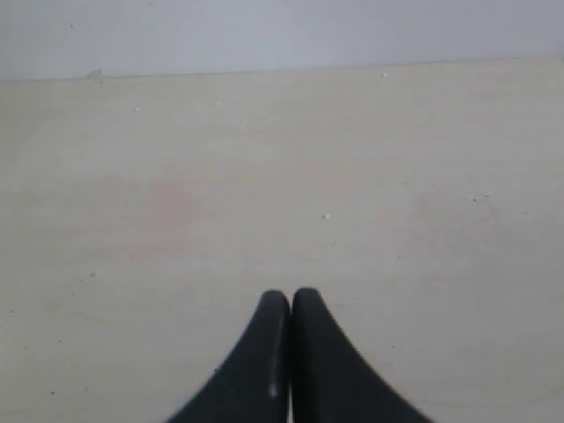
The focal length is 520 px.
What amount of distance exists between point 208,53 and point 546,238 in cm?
44.3

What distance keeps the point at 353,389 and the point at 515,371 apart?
0.875 ft

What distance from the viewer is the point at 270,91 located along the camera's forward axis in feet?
2.010

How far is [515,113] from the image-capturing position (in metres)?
0.544

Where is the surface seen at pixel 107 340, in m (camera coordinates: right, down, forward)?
(-0.109, 0.081, 0.336)

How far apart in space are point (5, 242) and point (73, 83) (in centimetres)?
30.9

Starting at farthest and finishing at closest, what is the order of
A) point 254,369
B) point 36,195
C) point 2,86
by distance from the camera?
point 2,86
point 36,195
point 254,369

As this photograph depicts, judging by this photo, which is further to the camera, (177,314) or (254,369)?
(177,314)

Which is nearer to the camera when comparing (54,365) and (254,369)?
(254,369)

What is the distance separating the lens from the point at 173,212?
43.7 centimetres

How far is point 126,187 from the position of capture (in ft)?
1.539

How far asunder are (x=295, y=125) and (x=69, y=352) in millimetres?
313

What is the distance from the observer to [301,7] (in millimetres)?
612

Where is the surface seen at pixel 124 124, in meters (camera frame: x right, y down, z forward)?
(-0.170, -0.094, 0.564)

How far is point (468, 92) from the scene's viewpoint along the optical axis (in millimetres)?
589

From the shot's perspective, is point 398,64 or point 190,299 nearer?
point 190,299

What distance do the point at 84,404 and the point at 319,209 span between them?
0.220 meters

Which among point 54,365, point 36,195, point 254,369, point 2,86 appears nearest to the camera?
point 254,369

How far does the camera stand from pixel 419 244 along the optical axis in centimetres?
39.2

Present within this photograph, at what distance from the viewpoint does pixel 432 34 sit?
2.082 feet

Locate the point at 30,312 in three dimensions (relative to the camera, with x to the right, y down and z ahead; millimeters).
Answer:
(-167, 67, 358)

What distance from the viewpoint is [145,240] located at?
0.410 metres

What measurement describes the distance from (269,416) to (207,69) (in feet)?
2.070
